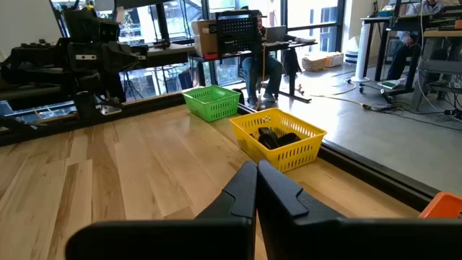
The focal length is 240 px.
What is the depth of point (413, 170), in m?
1.665
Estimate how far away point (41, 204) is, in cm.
36.0
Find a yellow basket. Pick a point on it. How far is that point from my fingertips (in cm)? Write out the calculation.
Where the fingertips would meet: at (258, 170), depth ≈ 10.9 cm
Yellow basket: at (292, 155), depth ≈ 37.1 cm
Forward = object depth − fingertip depth = 37.1 − 10.9 = 26.2 cm
Right of the fingertips ≈ 7.9 cm
Down from the fingertips ≈ 2.1 cm
Straight-line distance = √(forward² + right² + down²) = √(26.2² + 7.9² + 2.1²) = 27.4 cm
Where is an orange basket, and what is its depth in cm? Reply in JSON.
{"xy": [443, 208], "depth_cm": 23.0}
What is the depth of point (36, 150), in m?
0.538
